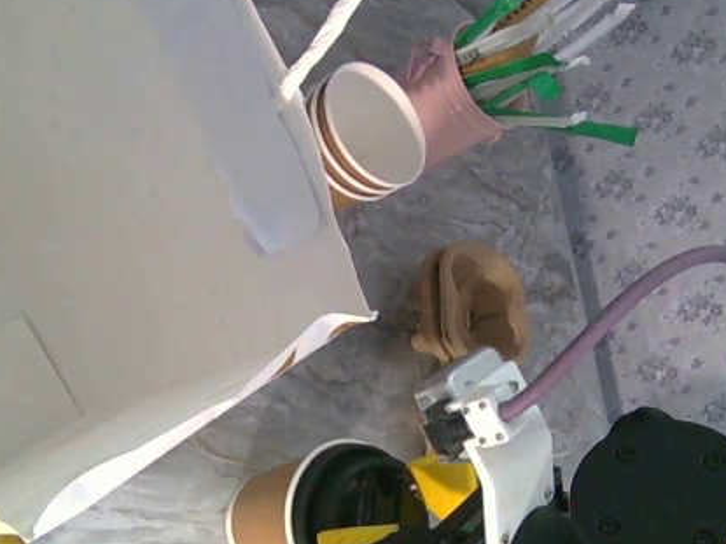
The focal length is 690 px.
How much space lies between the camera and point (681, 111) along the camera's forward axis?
2.618 ft

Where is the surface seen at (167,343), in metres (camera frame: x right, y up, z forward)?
(-0.085, -0.031, 0.298)

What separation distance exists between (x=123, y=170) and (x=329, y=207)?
109 millimetres

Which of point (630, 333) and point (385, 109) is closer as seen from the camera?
point (385, 109)

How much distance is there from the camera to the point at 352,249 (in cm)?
57.7

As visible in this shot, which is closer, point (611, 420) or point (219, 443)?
point (219, 443)

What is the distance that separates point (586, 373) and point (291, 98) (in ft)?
2.113

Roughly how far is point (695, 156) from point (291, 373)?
55.4 cm

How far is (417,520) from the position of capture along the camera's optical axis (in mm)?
385

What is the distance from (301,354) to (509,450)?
0.132 m

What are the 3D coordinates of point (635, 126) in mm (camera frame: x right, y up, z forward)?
(330, 175, 838)

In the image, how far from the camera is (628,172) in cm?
84.3

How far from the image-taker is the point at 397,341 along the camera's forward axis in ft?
1.904

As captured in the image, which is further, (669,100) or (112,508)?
(669,100)

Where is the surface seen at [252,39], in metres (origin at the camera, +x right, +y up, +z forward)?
(-0.031, 0.066, 0.199)

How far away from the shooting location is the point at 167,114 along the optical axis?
0.782 feet

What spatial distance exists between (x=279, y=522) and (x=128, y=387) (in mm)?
111

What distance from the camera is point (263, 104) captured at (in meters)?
0.205

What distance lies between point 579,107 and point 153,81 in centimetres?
76.3

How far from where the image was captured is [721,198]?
0.759m

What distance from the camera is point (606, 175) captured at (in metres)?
0.865

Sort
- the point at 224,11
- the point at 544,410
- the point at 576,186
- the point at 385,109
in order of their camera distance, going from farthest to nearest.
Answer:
the point at 576,186, the point at 544,410, the point at 385,109, the point at 224,11

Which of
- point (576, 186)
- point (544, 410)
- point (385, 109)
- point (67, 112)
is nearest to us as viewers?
point (67, 112)
